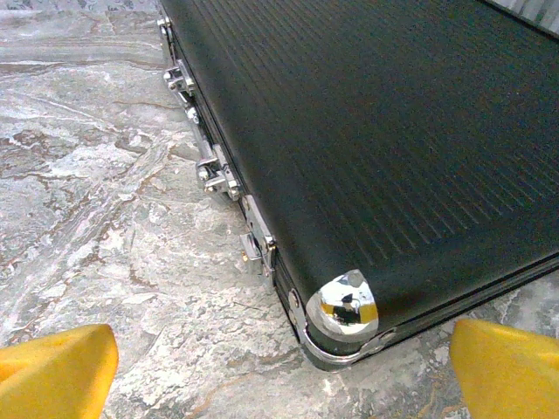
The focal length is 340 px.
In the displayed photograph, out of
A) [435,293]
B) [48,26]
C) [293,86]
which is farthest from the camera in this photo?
[48,26]

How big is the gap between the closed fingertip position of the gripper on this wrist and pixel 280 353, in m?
0.063

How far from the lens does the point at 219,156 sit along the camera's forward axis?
0.170m

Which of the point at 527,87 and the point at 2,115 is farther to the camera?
the point at 2,115

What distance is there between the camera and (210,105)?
16.5cm

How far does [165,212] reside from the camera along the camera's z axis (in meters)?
0.198

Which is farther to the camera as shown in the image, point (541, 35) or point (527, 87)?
point (541, 35)

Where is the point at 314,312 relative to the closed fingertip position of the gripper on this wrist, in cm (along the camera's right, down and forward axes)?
(0.9, -0.5, 0.6)

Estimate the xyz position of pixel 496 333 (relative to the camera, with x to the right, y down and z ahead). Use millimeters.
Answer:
(51, 29, 79)

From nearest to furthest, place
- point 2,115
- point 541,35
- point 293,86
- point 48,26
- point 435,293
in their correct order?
1. point 435,293
2. point 293,86
3. point 541,35
4. point 2,115
5. point 48,26

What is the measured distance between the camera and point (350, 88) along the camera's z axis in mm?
157

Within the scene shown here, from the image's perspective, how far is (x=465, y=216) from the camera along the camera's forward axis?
0.374ft

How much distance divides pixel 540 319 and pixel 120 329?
0.640ft

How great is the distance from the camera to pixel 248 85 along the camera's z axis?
0.510 feet

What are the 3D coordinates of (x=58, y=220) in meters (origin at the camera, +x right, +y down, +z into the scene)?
(-0.128, 0.006, 0.194)

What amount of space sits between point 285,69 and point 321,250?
10.2cm

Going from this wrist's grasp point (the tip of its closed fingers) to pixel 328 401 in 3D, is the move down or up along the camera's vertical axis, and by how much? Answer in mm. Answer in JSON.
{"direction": "down", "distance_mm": 43}

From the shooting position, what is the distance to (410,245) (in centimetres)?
10.6

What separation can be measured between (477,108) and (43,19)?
0.419m

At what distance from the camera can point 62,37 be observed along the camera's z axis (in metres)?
0.326

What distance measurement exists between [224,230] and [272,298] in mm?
48

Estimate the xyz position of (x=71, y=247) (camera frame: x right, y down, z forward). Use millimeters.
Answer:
(-113, 20, 183)

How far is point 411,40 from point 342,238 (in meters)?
0.142

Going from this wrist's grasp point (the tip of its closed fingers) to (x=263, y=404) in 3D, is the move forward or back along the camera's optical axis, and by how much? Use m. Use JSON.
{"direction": "forward", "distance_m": 0.044}

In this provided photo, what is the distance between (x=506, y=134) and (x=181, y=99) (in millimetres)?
192

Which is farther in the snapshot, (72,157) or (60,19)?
(60,19)

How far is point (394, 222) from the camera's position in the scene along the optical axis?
11.1 centimetres
